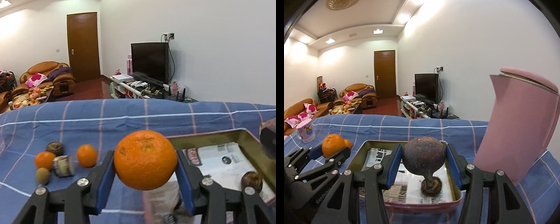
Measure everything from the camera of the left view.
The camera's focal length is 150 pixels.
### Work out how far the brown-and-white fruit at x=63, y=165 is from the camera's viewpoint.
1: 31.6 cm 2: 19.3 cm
2: 19.3 cm

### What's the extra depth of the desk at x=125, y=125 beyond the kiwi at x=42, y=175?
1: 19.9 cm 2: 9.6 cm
2: 9.6 cm

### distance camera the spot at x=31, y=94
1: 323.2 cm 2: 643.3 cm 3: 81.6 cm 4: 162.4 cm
4: 162.4 cm

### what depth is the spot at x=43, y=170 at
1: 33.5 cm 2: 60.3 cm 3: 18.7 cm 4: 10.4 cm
3: 18.7 cm

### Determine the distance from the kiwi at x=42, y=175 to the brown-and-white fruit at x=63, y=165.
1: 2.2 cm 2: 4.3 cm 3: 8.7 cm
2: 4.3 cm

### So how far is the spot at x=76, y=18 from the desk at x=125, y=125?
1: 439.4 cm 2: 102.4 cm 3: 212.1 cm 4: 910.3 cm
1: 439.4 cm

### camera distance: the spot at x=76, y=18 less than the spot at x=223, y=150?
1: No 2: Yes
1: No

